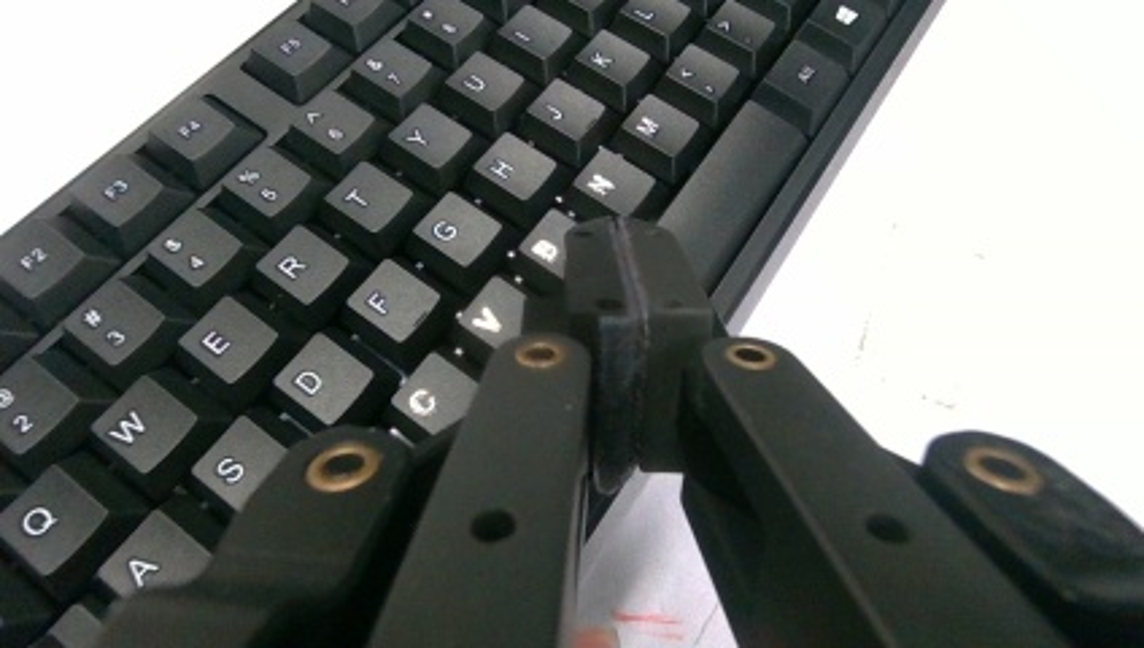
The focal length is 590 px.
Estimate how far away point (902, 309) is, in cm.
13.6
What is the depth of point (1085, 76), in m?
0.17
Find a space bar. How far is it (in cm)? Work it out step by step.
Position in the image: (735, 168)
Edges: (694, 171), (760, 214)
Span in the image = sqrt((760 - 694)**2 + (214 - 171)**2) = 79 px
Actual span ~ 1.7 cm
Distance from the camera = focal length * actual span / span in the image = 590 * 1.7 / 79 = 12.7 cm
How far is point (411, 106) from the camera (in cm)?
13.0
